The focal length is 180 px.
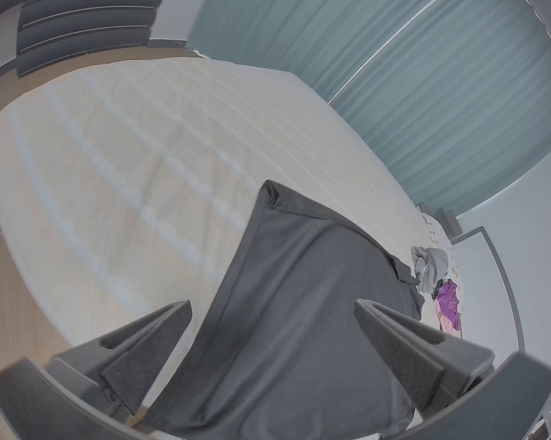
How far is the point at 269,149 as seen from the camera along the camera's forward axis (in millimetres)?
368

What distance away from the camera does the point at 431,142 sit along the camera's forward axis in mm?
1120

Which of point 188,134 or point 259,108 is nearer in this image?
point 188,134

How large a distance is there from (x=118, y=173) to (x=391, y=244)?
0.68 meters

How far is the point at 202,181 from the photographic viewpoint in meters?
0.24

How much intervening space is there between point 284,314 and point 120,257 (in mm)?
198

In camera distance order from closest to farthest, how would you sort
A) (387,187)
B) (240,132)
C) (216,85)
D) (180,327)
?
(180,327) < (240,132) < (216,85) < (387,187)

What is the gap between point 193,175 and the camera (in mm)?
234

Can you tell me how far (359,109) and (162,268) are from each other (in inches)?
64.23

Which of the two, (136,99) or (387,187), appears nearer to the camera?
(136,99)

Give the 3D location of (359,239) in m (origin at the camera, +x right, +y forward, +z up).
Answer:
(0.199, 0.396, -0.047)

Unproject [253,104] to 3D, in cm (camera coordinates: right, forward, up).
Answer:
(-6.0, 44.1, 32.4)

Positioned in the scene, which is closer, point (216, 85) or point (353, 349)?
point (353, 349)

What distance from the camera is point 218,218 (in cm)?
22.8

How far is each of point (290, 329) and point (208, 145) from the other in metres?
0.30

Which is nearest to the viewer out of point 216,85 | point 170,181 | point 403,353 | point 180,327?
point 403,353

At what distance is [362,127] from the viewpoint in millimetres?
1301

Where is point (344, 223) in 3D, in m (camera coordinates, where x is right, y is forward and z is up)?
(0.153, 0.383, -0.008)

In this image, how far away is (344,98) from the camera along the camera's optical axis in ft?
3.97

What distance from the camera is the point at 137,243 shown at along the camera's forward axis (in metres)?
0.16

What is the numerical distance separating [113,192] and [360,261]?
0.44m

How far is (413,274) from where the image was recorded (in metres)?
0.53

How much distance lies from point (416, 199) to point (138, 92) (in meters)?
2.10
